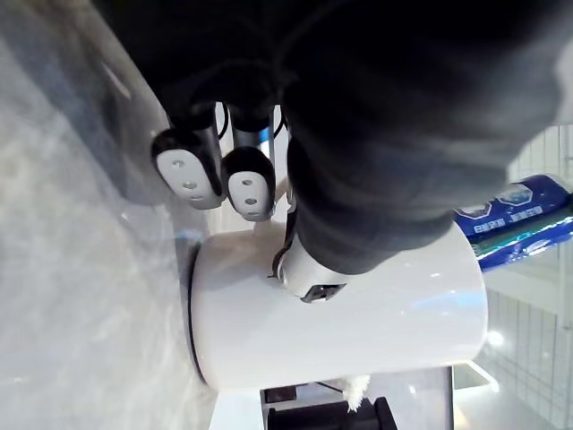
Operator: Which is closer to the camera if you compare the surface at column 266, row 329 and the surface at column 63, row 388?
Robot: the surface at column 63, row 388
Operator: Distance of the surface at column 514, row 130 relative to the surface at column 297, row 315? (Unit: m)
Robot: 0.122 meters
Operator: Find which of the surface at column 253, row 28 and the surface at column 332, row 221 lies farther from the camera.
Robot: the surface at column 332, row 221
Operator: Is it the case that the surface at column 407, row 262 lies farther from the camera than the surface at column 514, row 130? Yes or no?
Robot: yes
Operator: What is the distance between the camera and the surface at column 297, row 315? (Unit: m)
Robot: 0.146 meters
